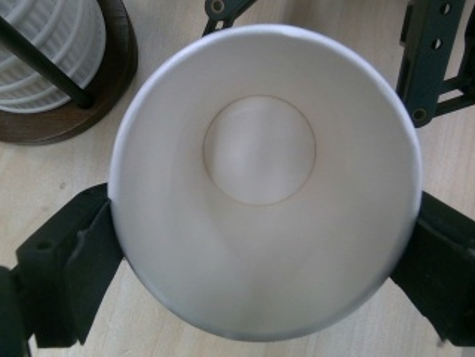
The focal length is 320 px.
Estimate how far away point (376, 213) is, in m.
0.08
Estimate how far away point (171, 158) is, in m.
0.10
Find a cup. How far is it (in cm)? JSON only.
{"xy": [259, 149], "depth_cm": 12.3}
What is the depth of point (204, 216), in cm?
10.7
